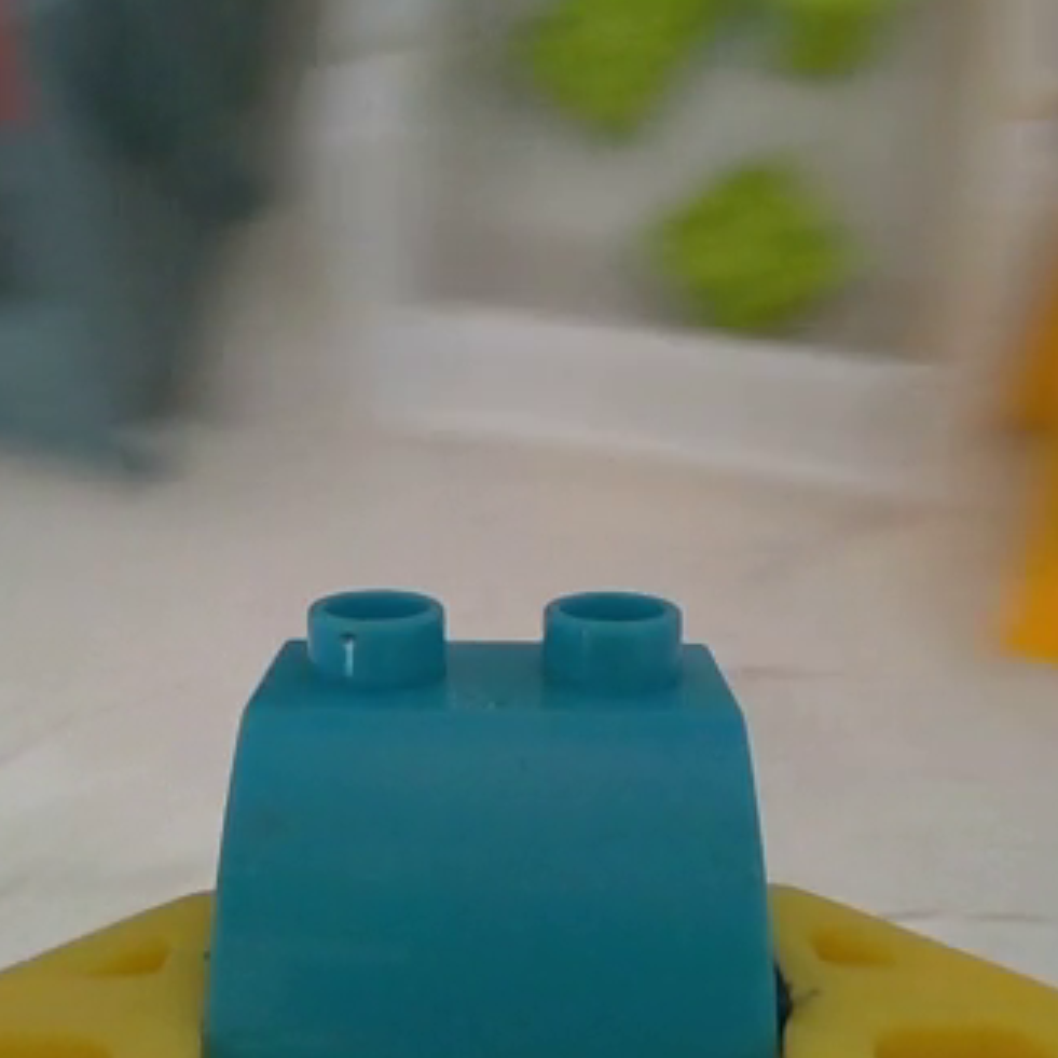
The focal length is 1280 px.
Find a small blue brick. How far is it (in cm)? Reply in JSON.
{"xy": [493, 1024], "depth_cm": 6.7}
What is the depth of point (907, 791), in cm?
26.0
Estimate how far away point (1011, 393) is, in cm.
22.3
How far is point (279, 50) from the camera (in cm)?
30.1
